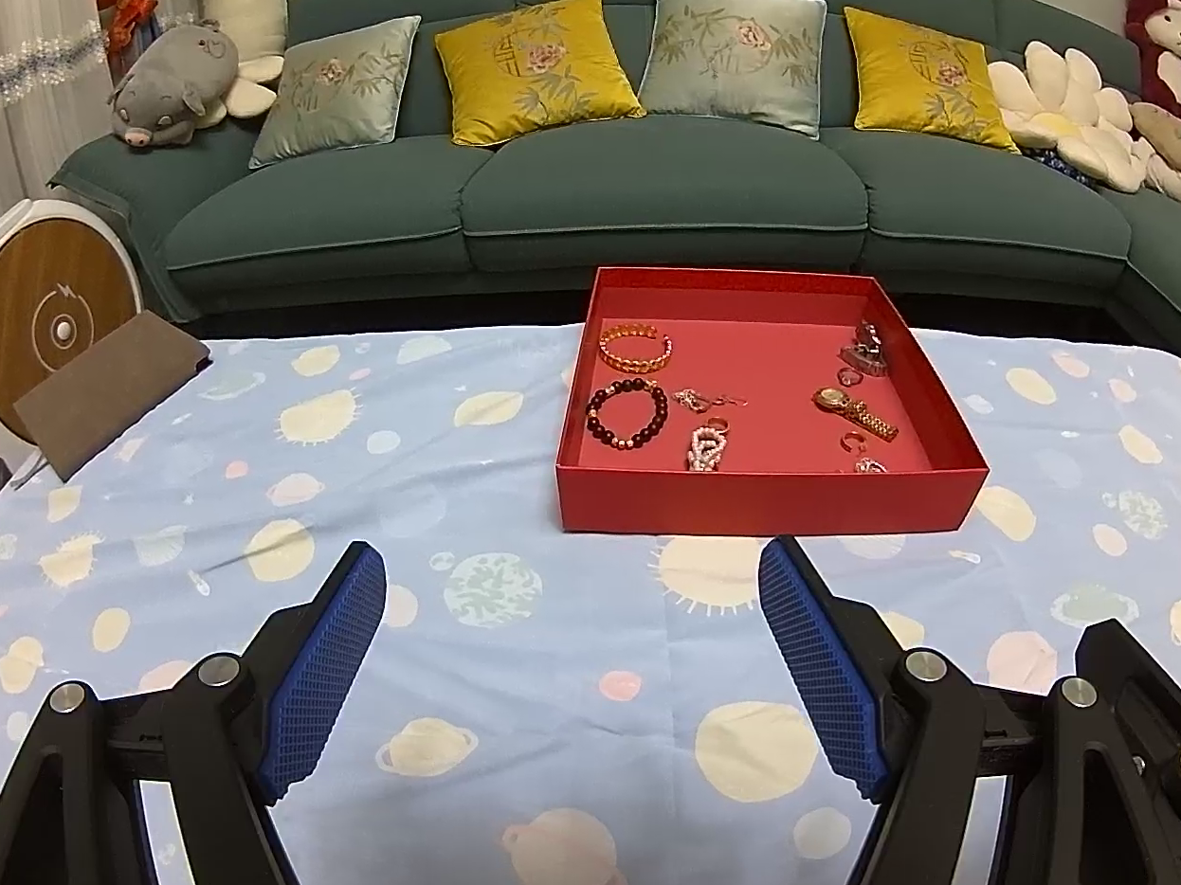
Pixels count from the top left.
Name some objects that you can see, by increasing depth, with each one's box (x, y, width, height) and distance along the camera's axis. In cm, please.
1. gold wristwatch: [813, 388, 86, 54], 38.7 cm
2. brown tablet case: [15, 311, 194, 169], 41.8 cm
3. red box: [556, 267, 432, 270], 46.3 cm
4. gray plush toy: [109, 23, 130, 126], 94.6 cm
5. yellow pillow: [845, 7, 173, 147], 104.9 cm
6. light green pillow: [248, 16, 173, 154], 118.5 cm

